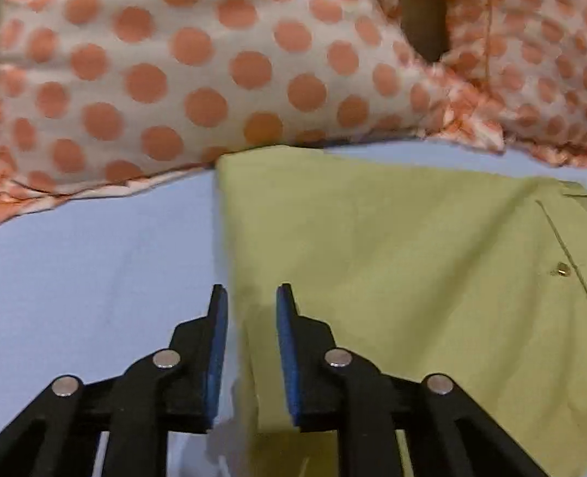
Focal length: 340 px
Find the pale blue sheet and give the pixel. (63, 283)
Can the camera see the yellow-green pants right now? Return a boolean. True
